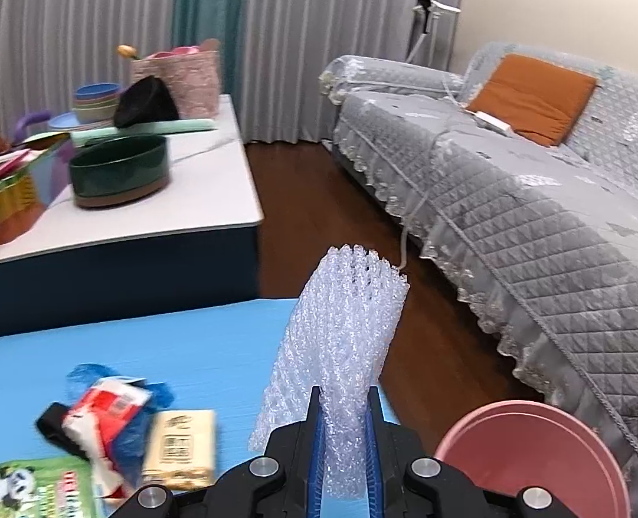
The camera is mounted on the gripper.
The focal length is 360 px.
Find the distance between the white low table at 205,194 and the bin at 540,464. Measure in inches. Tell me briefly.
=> Around 21.2 inches, point to point.
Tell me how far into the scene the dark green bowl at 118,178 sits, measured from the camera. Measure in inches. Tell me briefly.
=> 14.7 inches from the camera.
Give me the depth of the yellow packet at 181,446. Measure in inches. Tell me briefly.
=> Maybe 8.9 inches.
